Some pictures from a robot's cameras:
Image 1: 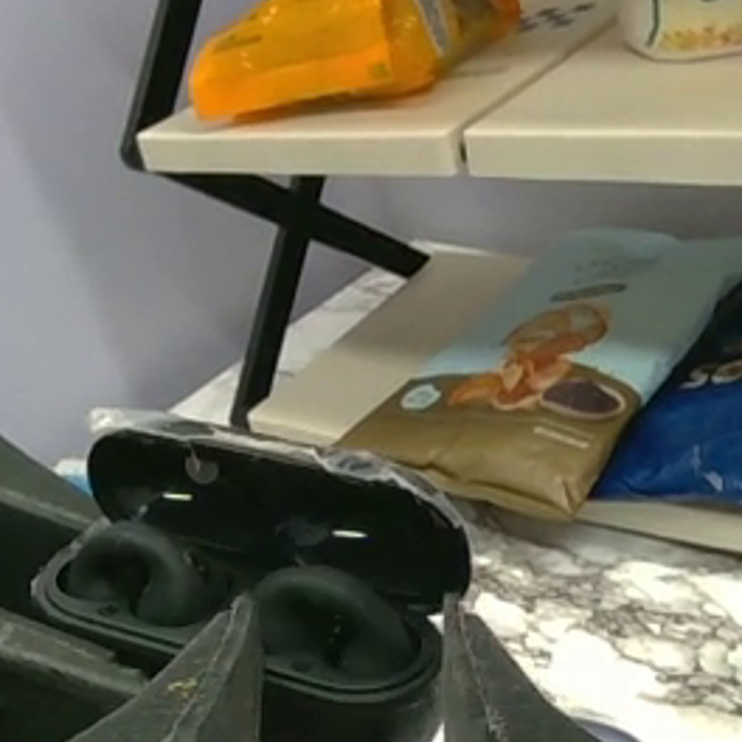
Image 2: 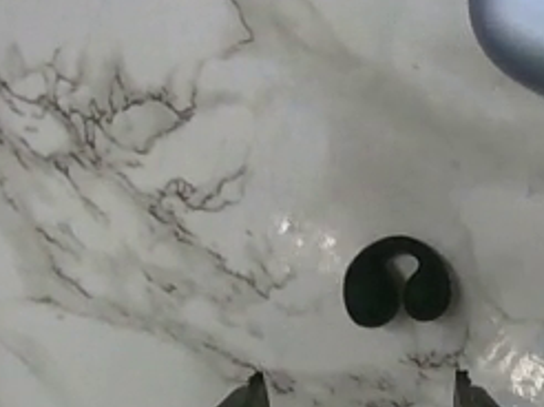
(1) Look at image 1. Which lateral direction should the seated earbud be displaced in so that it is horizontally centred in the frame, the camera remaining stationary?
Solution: right
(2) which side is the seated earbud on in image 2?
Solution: right
